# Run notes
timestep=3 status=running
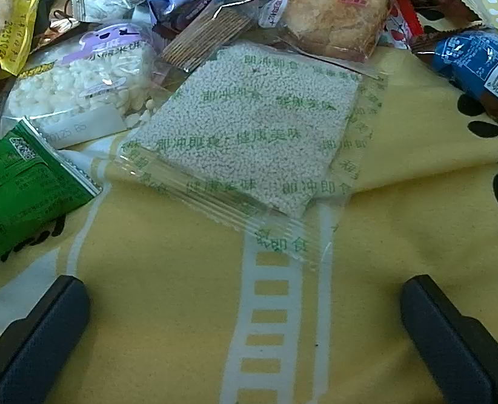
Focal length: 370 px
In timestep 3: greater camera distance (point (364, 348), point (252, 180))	point (252, 180)
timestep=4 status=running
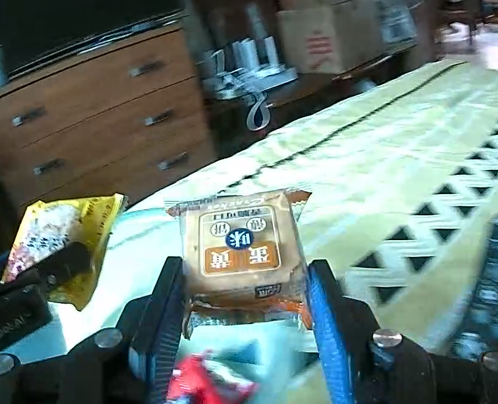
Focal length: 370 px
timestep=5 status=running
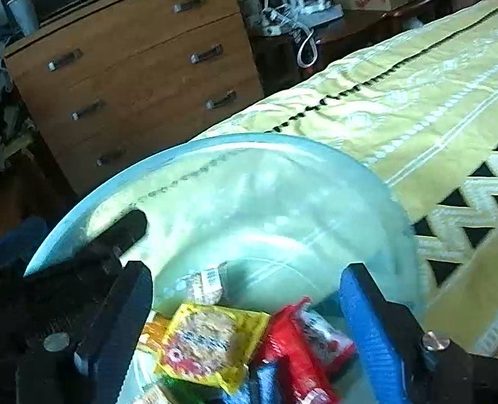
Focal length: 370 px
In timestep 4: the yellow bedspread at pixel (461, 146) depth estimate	66 cm
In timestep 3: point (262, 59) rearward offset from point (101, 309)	5 cm
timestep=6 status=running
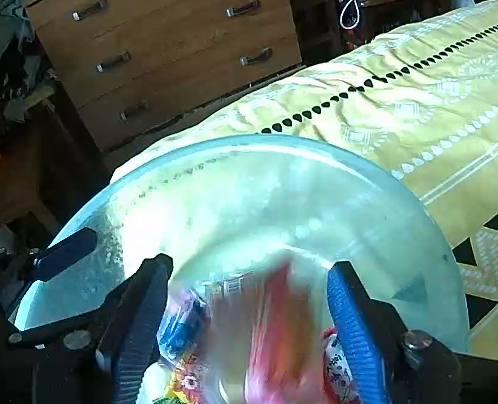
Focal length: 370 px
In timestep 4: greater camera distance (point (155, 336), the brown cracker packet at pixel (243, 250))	the brown cracker packet at pixel (243, 250)
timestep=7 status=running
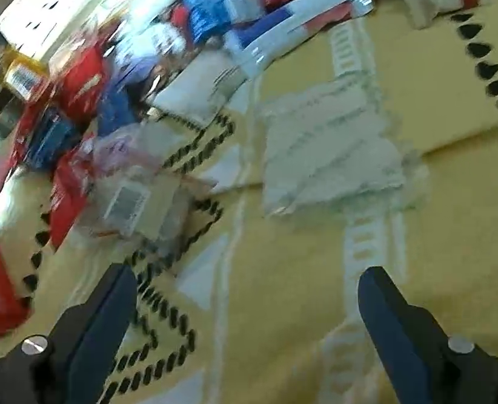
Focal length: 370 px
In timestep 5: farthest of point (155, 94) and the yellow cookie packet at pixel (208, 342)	point (155, 94)
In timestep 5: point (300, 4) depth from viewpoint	131 cm
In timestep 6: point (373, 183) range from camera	26 cm
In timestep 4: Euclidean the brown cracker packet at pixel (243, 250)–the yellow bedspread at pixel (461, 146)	70 cm
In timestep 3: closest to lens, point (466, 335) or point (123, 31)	point (466, 335)
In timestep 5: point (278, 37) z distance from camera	126 cm
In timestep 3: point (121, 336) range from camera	9 cm
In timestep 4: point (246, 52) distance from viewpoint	148 cm
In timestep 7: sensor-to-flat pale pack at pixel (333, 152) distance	18 cm
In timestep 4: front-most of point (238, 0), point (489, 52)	point (238, 0)
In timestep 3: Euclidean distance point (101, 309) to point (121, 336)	1 cm
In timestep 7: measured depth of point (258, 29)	25 cm
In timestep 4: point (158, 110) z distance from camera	121 cm
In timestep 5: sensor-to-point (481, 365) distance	7 cm
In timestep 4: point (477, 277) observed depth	28 cm
